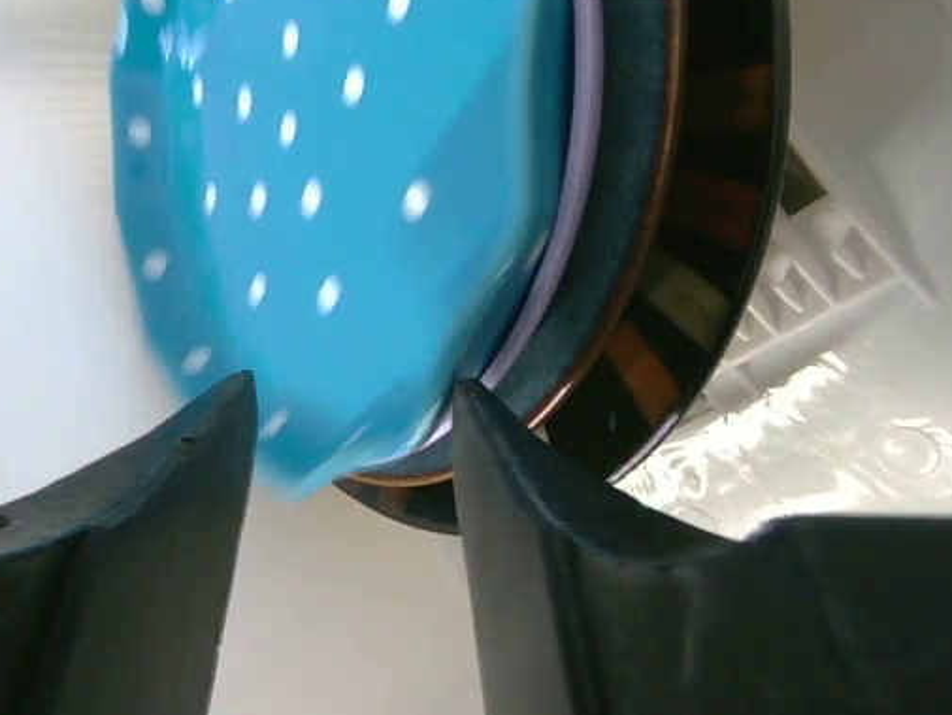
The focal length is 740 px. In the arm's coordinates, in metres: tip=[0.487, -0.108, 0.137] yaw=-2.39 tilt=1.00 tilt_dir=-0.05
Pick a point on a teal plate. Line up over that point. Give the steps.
Teal plate: at (338, 78)
Where the gripper would land: (422, 371)
Gap right in the image ≈ -0.035 m
Gap up in the image ≈ 0.063 m
Image right, in the arm's axes = (cos(yaw), sin(yaw)) = (cos(-2.39), sin(-2.39)) = (-0.731, -0.683)
Image up, in the arm's axes = (-sin(yaw), cos(yaw)) = (0.683, -0.731)
Move = gap right · image right + gap up · image up = -0.035 · (-0.731, -0.683) + 0.063 · (0.683, -0.731) = (0.069, -0.022) m
New position = tip + move = (0.487, -0.108) + (0.069, -0.022) = (0.556, -0.130) m
Distance to move = √(0.069² + (-0.022)²) = 0.072 m
Lined up already (within 0.02 m)? 0.072 ≥ 0.02, so no
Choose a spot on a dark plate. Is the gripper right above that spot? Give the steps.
Dark plate: at (673, 329)
Where the gripper would land: (422, 371)
Gap right in the image ≈ 0.043 m
Gap up in the image ≈ 0.013 m
Image right, in the arm's axes = (cos(yaw), sin(yaw)) = (cos(-2.39), sin(-2.39)) = (-0.731, -0.683)
Image up, in the arm's axes = (-sin(yaw), cos(yaw)) = (0.683, -0.731)
Move = gap right · image right + gap up · image up = 0.043 · (-0.731, -0.683) + 0.013 · (0.683, -0.731) = (-0.023, -0.039) m
New position = tip + move = (0.487, -0.108) + (-0.023, -0.039) = (0.464, -0.147) m
Distance to move = √((-0.023)² + (-0.039)²) = 0.045 m
Lined up (within 0.02 m)? 0.045 ≥ 0.02, so no
